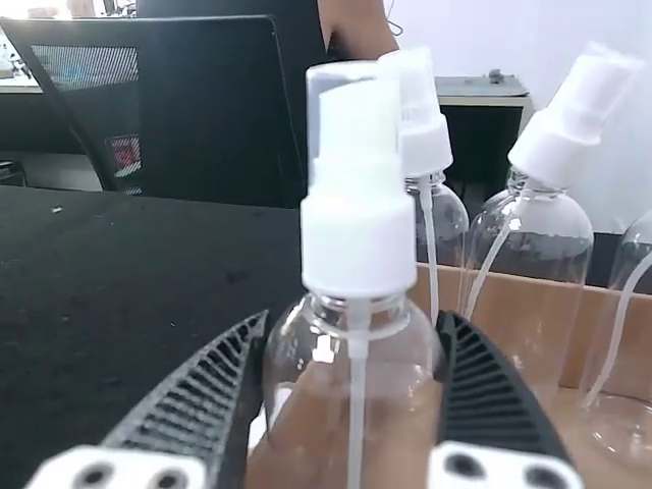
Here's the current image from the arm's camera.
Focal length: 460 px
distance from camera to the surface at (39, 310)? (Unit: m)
0.263

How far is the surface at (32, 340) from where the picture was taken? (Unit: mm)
239

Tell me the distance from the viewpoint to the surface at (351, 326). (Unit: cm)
9.9

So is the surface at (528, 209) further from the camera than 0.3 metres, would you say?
No.

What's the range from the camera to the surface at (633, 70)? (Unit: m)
0.131

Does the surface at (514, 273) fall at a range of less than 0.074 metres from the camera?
No.

